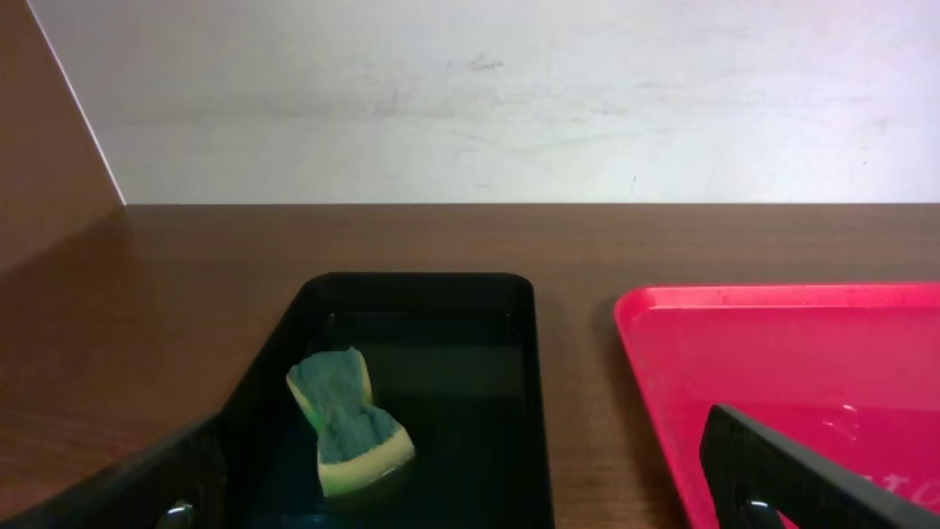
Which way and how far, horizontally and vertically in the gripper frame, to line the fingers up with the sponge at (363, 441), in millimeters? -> left: 59 mm, down: 131 mm
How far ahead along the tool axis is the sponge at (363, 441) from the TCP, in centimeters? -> 12 cm
